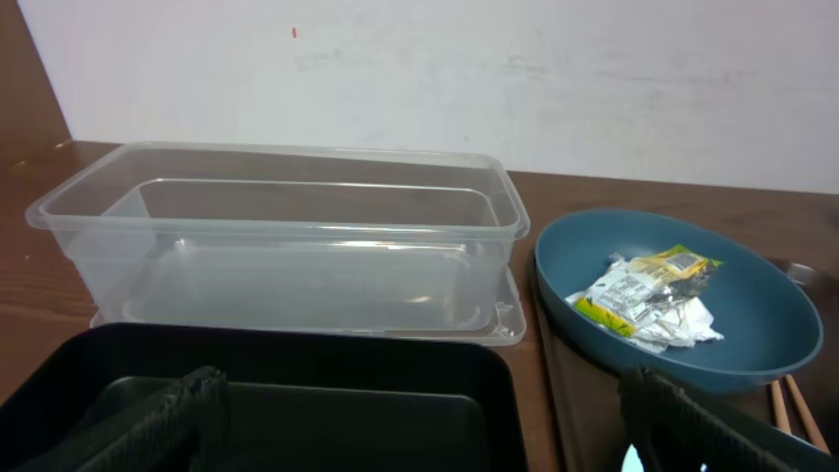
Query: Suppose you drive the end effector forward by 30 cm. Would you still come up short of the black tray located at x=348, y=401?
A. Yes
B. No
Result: B
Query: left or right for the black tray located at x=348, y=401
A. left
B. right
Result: A
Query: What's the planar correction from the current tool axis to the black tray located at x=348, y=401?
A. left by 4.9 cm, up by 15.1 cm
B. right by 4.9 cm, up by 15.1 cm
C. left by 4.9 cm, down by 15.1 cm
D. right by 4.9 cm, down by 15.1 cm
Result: C
